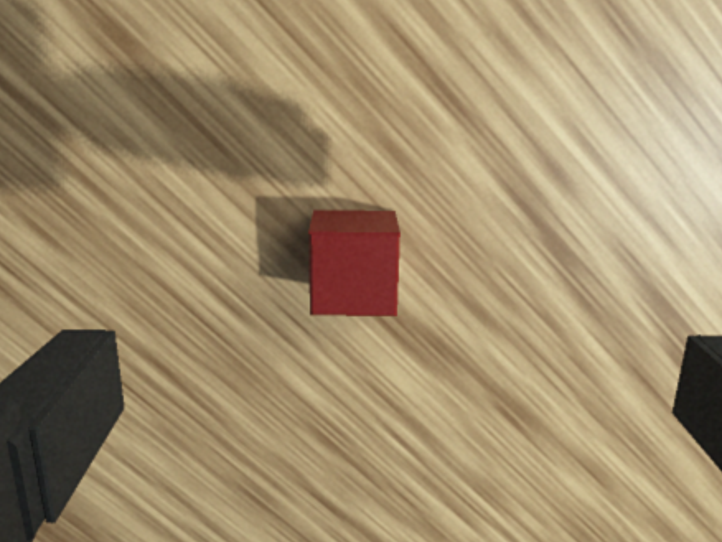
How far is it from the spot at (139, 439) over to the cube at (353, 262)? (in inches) 4.9
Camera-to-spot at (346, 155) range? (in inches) 8.9
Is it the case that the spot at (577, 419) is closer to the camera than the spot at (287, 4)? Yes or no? no
